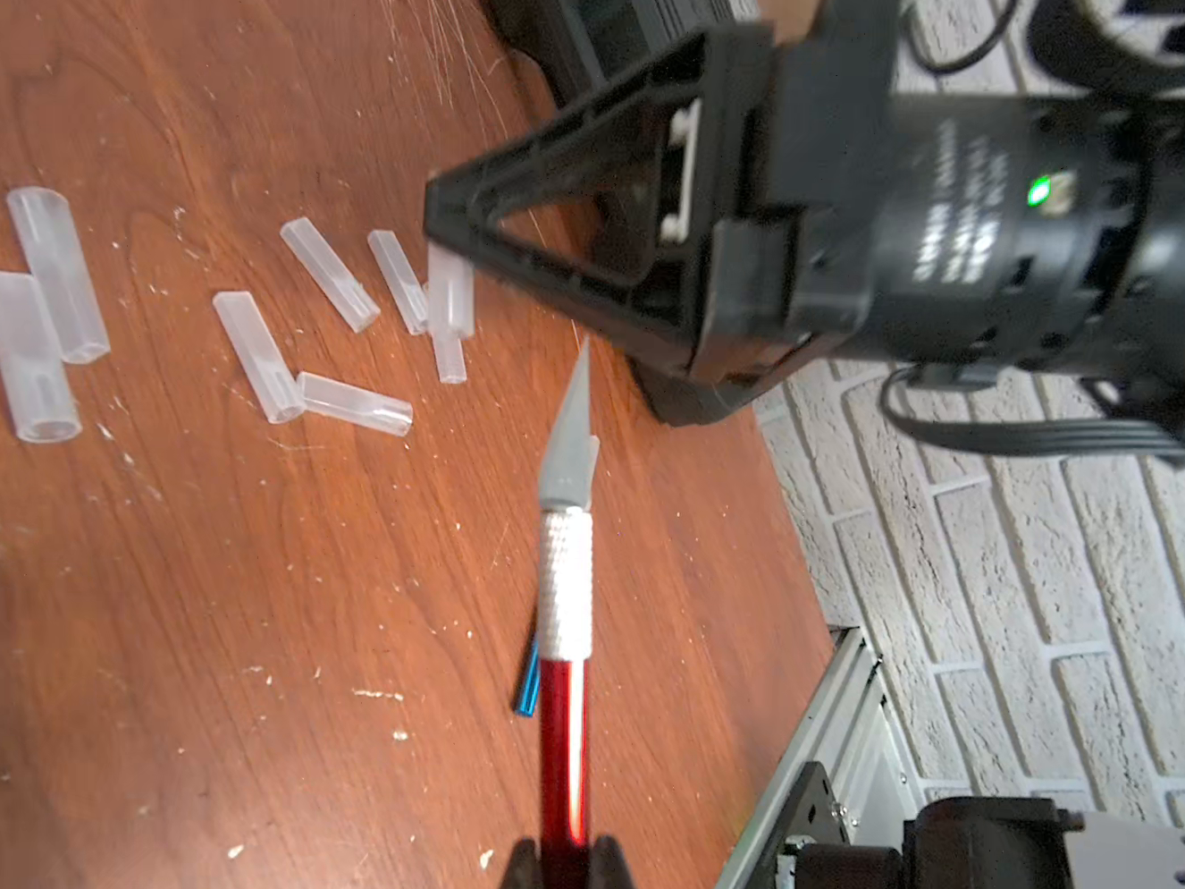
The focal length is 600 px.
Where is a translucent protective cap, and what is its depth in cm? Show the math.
Pixel: (20, 325)
Edges: (6, 272), (52, 442)
Apparent size = √((52 − 6)² + (442 − 272)²) = 176 px
Real size ≈ 4.2 cm
Distance from the camera = focal length × real size / apparent size = 600 × 4.2 / 176 = 14.3 cm
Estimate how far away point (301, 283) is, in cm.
22.3
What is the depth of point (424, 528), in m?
0.24
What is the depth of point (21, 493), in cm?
14.9
